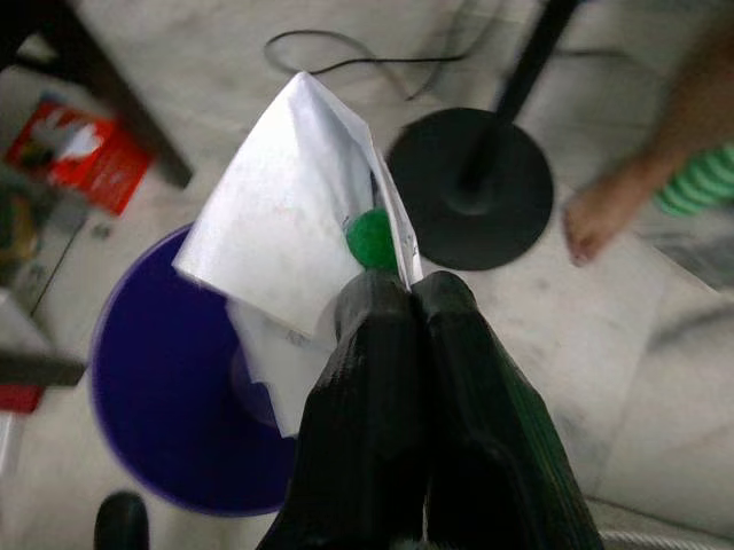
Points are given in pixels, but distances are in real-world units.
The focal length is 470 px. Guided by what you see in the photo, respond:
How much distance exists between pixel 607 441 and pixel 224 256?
766 mm

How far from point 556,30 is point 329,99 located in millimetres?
417

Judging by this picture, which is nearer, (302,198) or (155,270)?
(302,198)

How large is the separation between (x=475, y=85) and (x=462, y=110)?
73 millimetres

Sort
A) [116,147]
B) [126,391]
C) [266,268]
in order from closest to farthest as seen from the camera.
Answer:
[266,268] < [126,391] < [116,147]

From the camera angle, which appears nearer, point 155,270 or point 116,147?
point 155,270

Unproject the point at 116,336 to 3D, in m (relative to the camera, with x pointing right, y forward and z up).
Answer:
(-0.230, 0.425, -0.062)

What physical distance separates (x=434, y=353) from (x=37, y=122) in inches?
32.76

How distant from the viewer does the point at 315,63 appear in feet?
2.806

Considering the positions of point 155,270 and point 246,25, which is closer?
point 155,270

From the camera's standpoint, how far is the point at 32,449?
0.675 m

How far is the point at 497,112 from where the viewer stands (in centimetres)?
58.7

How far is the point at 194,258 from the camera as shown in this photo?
0.100 m

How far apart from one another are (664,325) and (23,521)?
100.5 centimetres

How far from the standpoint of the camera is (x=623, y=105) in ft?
2.832

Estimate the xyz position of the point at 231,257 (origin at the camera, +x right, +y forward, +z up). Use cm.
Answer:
(-3.0, 10.5, 0.3)

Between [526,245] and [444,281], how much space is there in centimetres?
71.7

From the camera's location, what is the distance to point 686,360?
0.736m

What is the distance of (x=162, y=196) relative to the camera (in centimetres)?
78.7

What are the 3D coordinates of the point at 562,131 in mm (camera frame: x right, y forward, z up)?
(361, 849, 254)

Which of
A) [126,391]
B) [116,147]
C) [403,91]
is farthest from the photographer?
[403,91]

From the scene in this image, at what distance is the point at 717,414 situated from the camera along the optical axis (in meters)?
0.717

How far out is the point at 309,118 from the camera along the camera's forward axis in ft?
0.405
